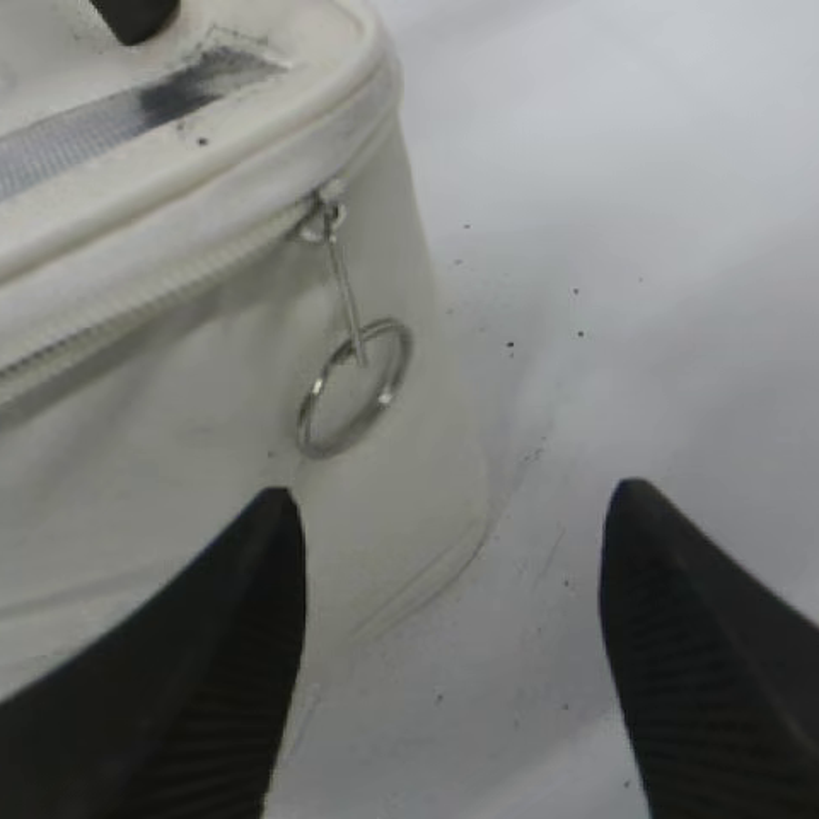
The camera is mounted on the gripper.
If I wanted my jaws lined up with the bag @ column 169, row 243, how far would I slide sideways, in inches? Left 1.5 in.
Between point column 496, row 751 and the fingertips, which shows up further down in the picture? Point column 496, row 751.
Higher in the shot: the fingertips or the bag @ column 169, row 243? The bag @ column 169, row 243.
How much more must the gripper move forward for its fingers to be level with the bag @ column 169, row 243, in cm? 1.3 cm.
